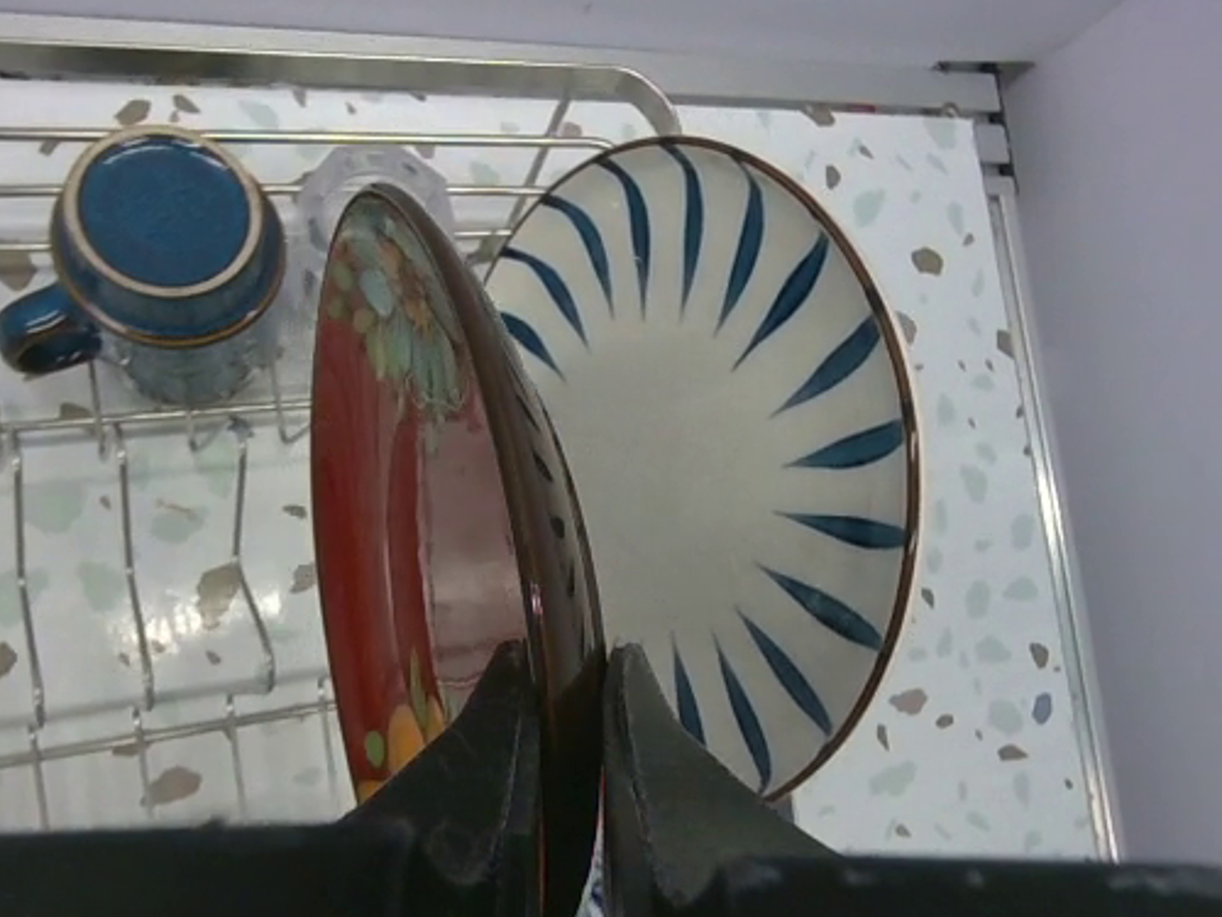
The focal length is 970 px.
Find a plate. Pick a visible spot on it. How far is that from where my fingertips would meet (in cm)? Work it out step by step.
Where the fingertips would meet: pixel (572, 666), depth ≈ 14.9 cm
Plate: pixel (705, 333), depth ≈ 27.7 cm
Ahead = object depth - fingertip depth = 27.7 - 14.9 = 12.8 cm
Right of the fingertips ≈ 3.7 cm
Down from the fingertips ≈ -8.0 cm
Total distance = √(ahead² + right² + down²) = √(12.8² + 3.7² + (-8.0)²) = 15.5 cm
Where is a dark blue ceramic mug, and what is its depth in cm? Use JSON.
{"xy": [167, 240], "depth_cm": 25.8}
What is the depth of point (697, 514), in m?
0.284
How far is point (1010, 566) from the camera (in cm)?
48.0
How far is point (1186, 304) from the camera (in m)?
0.464
